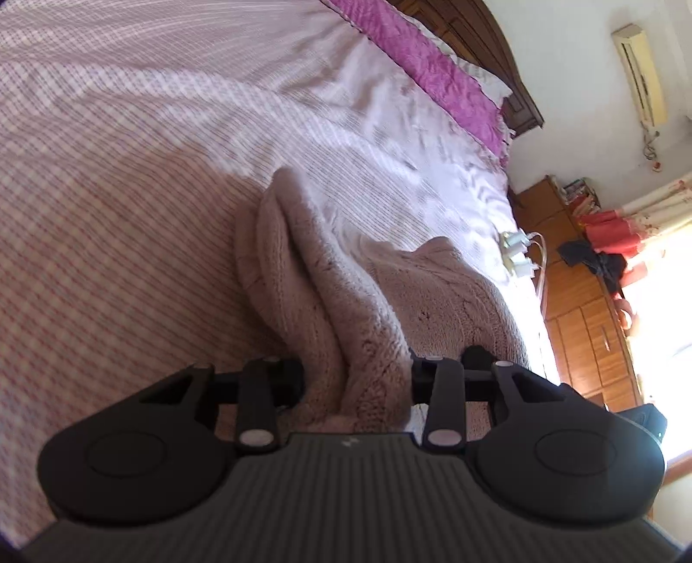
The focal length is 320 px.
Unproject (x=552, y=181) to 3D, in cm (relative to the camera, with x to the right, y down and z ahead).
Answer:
(162.5, -68.0, 215.9)

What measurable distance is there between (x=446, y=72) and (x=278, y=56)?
1.255m

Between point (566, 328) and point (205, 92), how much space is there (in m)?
1.995

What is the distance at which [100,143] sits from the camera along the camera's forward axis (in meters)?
0.160

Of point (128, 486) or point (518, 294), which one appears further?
point (518, 294)

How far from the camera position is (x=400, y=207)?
1.441 feet

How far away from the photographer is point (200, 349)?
0.540ft

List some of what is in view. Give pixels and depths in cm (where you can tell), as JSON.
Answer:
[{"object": "purple quilted pillow", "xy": [432, 73], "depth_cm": 127.2}, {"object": "small pale-pink knitted garment", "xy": [328, 303]}, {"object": "dark wooden headboard", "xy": [497, 52], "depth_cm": 154.3}, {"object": "checked bedsheet", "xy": [108, 225], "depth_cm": 14.8}]

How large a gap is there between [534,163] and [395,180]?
7.460 feet

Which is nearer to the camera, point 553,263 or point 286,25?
point 286,25

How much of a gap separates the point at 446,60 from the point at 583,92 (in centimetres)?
122.9

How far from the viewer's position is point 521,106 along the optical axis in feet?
5.881

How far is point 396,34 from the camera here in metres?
1.111

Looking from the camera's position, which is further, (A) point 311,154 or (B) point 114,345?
(A) point 311,154

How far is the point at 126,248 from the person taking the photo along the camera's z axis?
0.152m

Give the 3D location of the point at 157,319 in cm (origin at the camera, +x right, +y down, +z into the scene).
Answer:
(-10.6, 2.9, 15.2)

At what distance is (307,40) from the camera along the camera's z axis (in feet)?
1.882

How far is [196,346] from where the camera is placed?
163 mm
